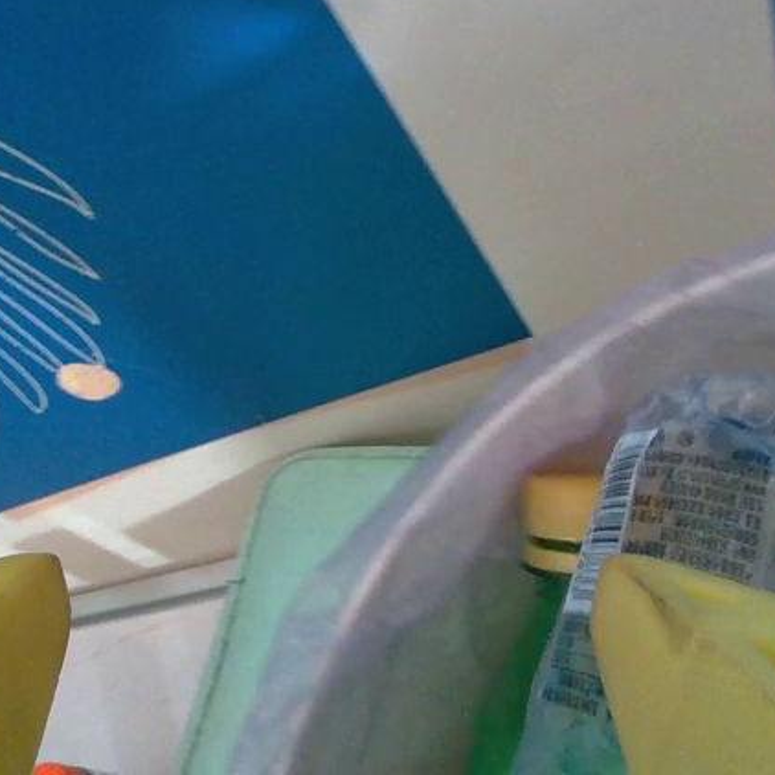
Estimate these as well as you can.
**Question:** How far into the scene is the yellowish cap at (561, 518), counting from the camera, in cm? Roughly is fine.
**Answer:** I'd estimate 15 centimeters.

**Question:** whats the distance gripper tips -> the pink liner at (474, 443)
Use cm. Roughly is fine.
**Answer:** 7 centimeters.

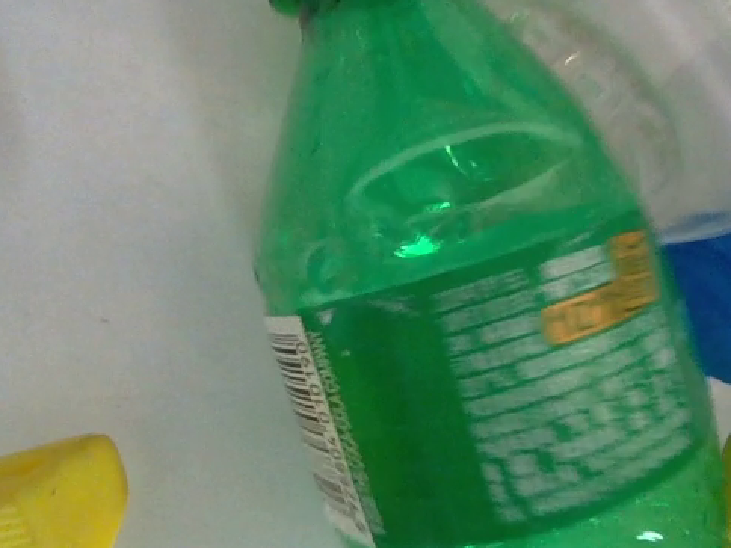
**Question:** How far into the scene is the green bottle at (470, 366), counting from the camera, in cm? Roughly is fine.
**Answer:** I'd estimate 6 centimeters.

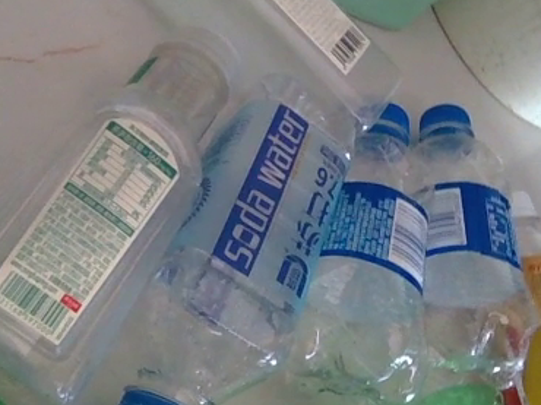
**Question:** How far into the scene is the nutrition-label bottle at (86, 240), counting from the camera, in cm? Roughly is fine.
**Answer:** I'd estimate 17 centimeters.

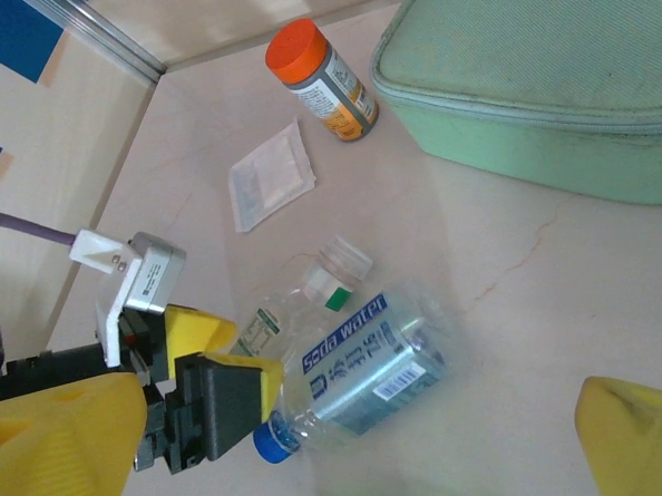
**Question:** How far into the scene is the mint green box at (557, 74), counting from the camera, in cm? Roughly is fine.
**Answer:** I'd estimate 23 centimeters.

